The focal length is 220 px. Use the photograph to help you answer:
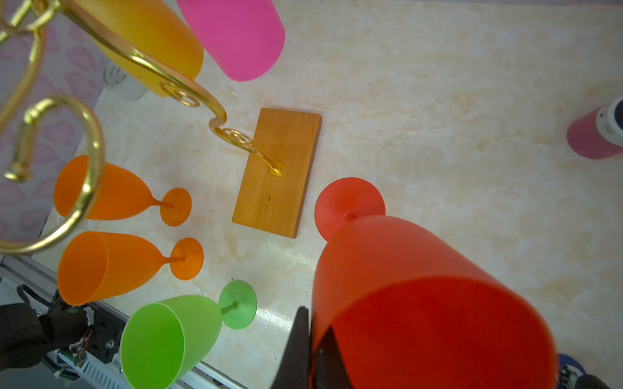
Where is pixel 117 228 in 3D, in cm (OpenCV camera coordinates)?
(-42.0, 6.6, 47.5)

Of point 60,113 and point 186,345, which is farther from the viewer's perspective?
point 60,113

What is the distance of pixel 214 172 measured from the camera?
444mm

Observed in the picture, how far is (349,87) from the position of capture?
16.10 inches

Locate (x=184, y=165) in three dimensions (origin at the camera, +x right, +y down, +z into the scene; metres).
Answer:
(-0.267, -0.061, 0.464)

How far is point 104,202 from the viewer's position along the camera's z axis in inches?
11.42

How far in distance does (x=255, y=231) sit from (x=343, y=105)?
27.3cm

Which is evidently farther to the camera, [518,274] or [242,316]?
[242,316]

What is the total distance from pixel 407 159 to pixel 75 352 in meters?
0.718

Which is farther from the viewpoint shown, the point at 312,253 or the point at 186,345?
the point at 312,253

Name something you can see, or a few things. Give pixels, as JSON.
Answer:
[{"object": "pink can", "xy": [593, 134]}, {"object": "red glass", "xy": [421, 303]}]

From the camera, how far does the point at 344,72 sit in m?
0.417

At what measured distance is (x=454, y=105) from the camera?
0.361 meters

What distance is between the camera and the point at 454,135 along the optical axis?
353 mm

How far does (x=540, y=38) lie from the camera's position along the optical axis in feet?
1.146

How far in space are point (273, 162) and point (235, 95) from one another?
19.7cm

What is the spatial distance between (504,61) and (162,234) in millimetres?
687

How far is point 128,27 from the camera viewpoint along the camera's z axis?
193 millimetres
